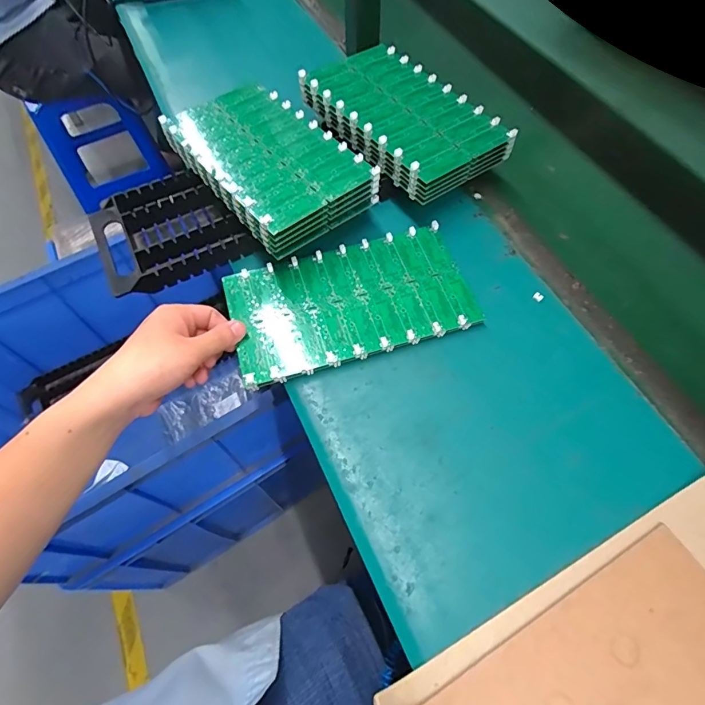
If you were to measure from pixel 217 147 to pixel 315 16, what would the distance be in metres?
0.41

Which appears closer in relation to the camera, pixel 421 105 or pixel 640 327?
pixel 640 327

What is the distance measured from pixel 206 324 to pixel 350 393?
0.16 m

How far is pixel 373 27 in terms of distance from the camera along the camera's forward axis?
24.80 inches

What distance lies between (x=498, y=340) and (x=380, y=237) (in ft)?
0.57

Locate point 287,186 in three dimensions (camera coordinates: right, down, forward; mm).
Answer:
(-68, -174, 460)

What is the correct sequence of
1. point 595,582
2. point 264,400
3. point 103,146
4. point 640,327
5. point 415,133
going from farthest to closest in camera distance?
point 103,146 > point 264,400 > point 415,133 > point 640,327 > point 595,582

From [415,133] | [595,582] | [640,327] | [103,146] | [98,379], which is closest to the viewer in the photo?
[595,582]

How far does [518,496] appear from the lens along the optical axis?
378mm

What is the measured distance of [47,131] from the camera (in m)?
1.29

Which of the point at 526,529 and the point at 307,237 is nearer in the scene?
the point at 526,529

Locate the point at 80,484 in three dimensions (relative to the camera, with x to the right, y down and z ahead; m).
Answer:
(-0.235, 0.114, 0.379)

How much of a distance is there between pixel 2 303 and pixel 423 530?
2.432ft

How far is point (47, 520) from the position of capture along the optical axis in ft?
1.20

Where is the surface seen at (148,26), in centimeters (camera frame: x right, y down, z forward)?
(-35.6, -57.0, 76.8)

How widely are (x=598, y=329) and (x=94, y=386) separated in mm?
484

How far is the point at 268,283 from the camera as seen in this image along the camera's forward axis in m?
0.47

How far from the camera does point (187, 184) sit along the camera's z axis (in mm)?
536

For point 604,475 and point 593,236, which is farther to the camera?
point 593,236

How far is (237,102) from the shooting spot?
1.774ft

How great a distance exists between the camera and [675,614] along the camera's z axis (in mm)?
332

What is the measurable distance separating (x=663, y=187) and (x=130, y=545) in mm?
953

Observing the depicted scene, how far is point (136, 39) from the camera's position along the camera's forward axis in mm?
727
